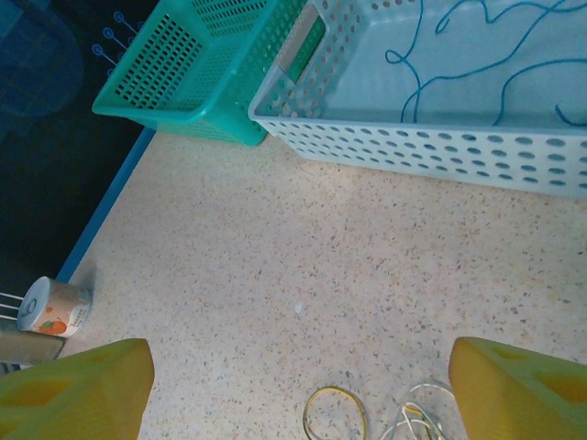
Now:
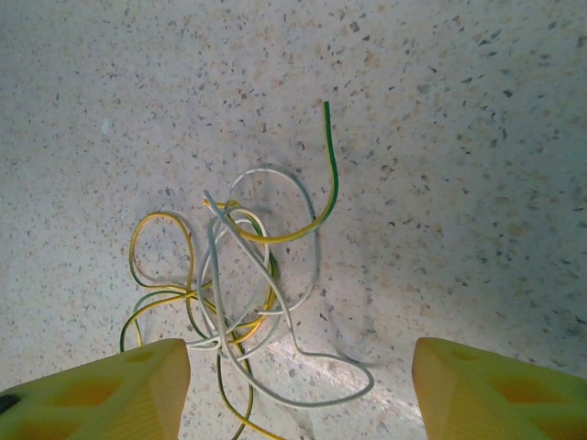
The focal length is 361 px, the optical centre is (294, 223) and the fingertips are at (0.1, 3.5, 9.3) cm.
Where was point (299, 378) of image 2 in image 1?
out of view
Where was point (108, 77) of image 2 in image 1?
[308, 274]
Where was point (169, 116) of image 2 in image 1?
[357, 320]
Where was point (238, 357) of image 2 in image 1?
out of view
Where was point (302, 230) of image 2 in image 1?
out of view
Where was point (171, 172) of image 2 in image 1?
[353, 361]
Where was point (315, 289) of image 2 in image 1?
out of view
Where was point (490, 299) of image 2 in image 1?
out of view
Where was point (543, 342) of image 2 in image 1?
out of view
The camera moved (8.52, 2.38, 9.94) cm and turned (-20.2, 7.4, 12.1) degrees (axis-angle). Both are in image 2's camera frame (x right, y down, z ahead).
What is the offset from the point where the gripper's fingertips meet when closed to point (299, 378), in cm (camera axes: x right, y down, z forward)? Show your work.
In image 1: out of view, so can't triangulate
Estimated depth ≈ 15.4 cm
Right of the camera = (x - centre x) · depth / focal length = (299 - 294) · 15.4 / 361 = 0.2 cm
Down from the camera = (y - centre y) · depth / focal length = (378 - 223) · 15.4 / 361 = 6.6 cm
From the fingertips = (right, down, depth) - fingertips = (0.2, 6.6, 15.4) - (0.1, 3.5, 9.3) = (0.1, 3.1, 6.1) cm
Between the fingers? no
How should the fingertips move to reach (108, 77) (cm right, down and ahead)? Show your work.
In image 1: (308, 274)
Lens distortion: small
With the camera's turn undone = (308, 274) rotated by (20.2, -7.4, -12.1) degrees = (258, 147)
Disparity in x = 258 - 108 = 150 px
Pixels from centre = 258 - 294 = -36 px
Depth = (focal length · move right - pixels from centre · move ahead) / disparity = (361 · 8.52 - (-36) · 9.94) / 150 = (3075.72 - (-357.84)) / 150 = 3433.56 / 150 = 22.9 cm
Right of the camera ≈ -12.0 cm
Down from the camera ≈ -9.4 cm
From the fingertips = (right, down, depth) - fingertips = (-12.0, -9.4, 22.9) - (0.1, 3.5, 9.3) = (-12.1, -12.9, 13.6) cm
Between the fingers? no
